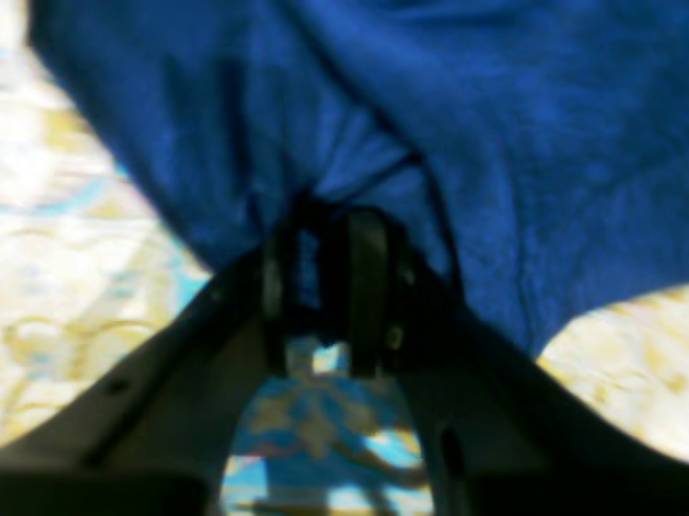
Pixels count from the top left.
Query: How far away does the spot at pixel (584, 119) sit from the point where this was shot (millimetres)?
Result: The spot at pixel (584, 119) sits about 114 millimetres away.
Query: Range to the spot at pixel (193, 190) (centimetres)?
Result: The spot at pixel (193, 190) sits about 11.0 centimetres away.
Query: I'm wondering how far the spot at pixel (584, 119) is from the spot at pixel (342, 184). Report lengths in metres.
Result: Approximately 0.072 metres.
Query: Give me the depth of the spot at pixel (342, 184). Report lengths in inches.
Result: It's about 4.4 inches away.
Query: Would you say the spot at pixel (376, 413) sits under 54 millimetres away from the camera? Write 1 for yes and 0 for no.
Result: 0
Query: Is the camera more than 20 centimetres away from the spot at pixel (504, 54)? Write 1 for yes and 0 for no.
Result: 0
